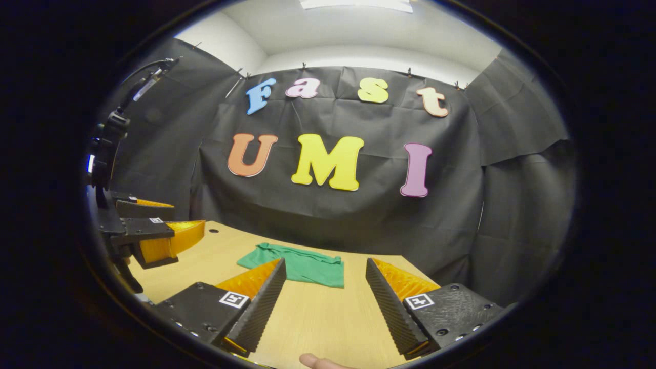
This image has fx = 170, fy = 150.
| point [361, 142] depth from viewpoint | 81.3 centimetres. |
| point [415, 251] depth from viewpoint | 72.3 centimetres. |
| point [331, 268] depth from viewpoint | 55.6 centimetres. |
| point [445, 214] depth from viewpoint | 69.9 centimetres. |
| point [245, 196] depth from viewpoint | 84.4 centimetres. |
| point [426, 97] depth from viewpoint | 76.4 centimetres. |
